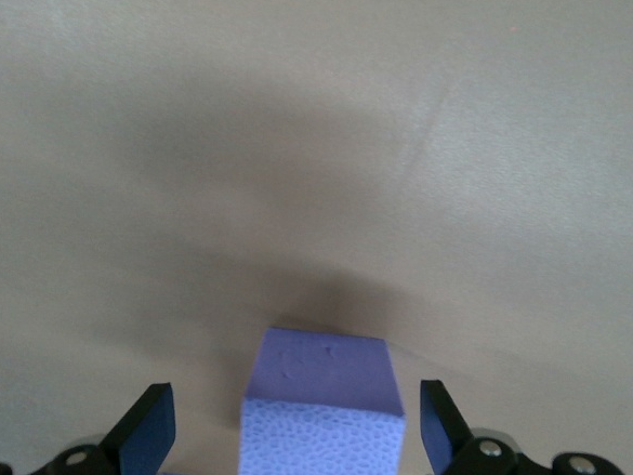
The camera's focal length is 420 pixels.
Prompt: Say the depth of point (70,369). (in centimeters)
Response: approx. 22.2 centimeters

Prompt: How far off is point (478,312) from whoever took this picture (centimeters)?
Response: approx. 20.0 centimeters

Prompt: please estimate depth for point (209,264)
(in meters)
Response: approx. 0.204 meters

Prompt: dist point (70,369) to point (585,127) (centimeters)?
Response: approx. 27.7 centimeters

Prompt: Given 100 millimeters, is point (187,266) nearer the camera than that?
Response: nope

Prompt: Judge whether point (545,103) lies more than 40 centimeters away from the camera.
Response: nope

